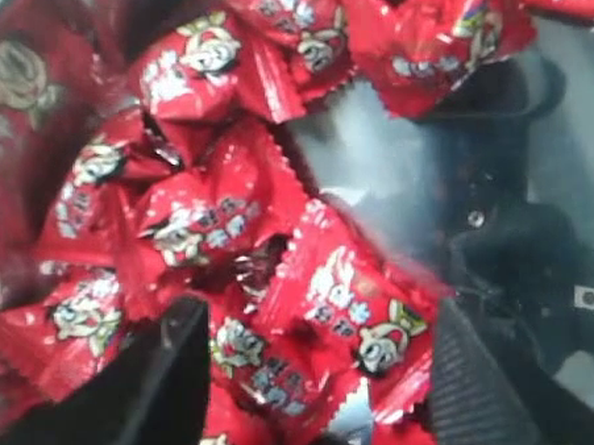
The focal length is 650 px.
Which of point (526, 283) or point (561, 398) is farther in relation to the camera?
point (526, 283)

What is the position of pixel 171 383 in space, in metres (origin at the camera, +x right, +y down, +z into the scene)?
(-0.017, 0.023, 0.095)

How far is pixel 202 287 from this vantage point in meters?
0.140

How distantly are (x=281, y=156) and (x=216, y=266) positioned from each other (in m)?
0.028

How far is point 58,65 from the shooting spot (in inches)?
5.54

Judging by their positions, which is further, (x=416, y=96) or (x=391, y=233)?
(x=391, y=233)

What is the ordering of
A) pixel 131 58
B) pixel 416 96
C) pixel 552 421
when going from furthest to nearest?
pixel 131 58, pixel 416 96, pixel 552 421

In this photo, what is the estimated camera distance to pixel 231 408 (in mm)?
140

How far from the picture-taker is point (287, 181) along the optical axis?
13.5 centimetres

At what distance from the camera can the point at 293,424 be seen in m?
0.140

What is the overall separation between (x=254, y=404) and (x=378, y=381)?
26mm

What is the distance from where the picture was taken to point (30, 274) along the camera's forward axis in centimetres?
15.3

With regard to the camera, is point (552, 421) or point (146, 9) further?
point (146, 9)

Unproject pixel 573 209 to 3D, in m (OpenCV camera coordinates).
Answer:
(0.056, -0.003, 0.130)

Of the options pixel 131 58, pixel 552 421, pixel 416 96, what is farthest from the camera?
pixel 131 58

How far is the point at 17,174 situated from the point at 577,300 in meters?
0.123

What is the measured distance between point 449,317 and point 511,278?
1.33 inches

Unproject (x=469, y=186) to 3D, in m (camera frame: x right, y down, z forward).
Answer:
(0.036, -0.008, 0.134)

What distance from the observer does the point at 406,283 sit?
133 mm

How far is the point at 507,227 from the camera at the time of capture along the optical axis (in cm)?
13.4

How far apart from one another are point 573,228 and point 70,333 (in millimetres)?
106

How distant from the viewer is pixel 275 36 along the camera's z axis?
123 millimetres

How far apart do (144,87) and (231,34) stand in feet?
0.068
